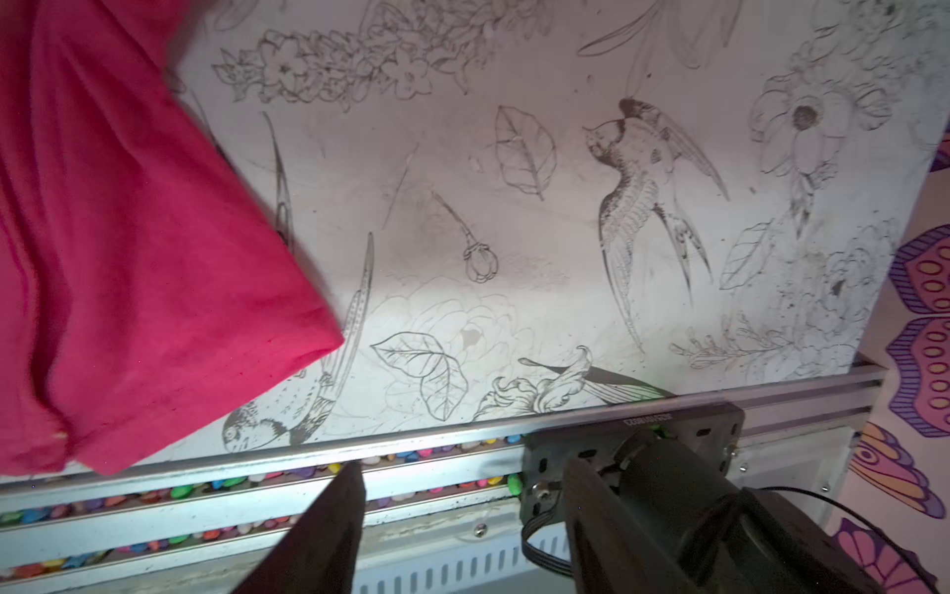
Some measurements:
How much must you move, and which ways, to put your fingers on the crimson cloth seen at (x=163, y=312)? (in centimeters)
left 13.7, up 1.4, forward 6.5
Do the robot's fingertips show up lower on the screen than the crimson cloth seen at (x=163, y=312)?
yes
